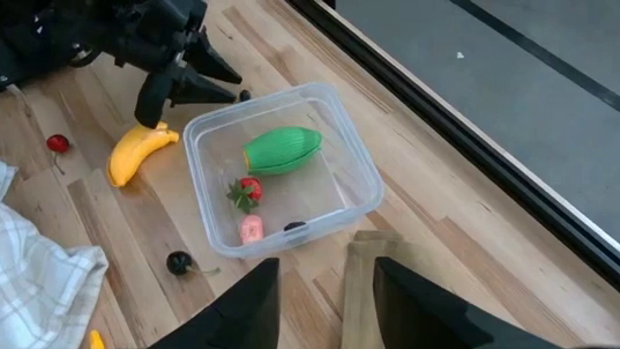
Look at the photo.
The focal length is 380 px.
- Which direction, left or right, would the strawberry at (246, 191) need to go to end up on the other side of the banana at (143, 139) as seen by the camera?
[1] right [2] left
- [2]
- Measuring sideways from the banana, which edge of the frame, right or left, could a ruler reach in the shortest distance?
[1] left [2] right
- [1]
